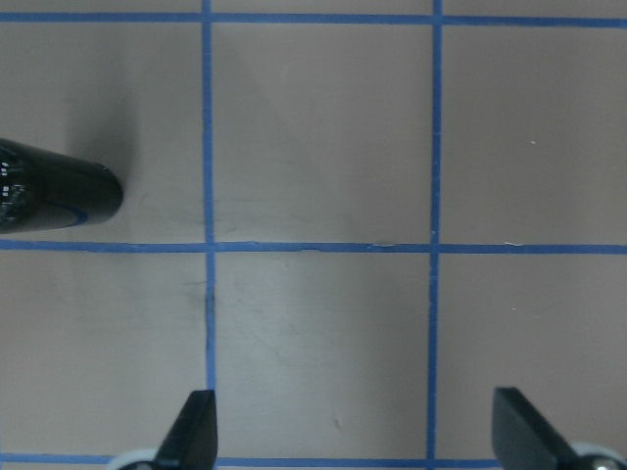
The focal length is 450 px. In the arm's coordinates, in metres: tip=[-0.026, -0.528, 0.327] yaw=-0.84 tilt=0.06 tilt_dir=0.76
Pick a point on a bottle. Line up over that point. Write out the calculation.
Bottle: at (53, 190)
Where the gripper would land: (328, 274)
Gap right in the picture: about -0.221 m
Gap up in the picture: about 0.086 m
Picture right, in the arm's axes = (cos(yaw), sin(yaw)) = (cos(-0.84), sin(-0.84)) = (0.667, -0.745)
Picture up, in the arm's axes = (-sin(yaw), cos(yaw)) = (0.745, 0.667)
Move = gap right * picture right + gap up * picture up = -0.221 * (0.667, -0.745) + 0.086 * (0.745, 0.667) = (-0.083, 0.222) m
Goal = tip + move = (-0.026, -0.528) + (-0.083, 0.222) = (-0.109, -0.306) m
Length of the move = sqrt((-0.083)^2 + 0.222^2) = 0.237 m
Lined up to begin with (within 0.02 m)? 0.237 >= 0.02, so no
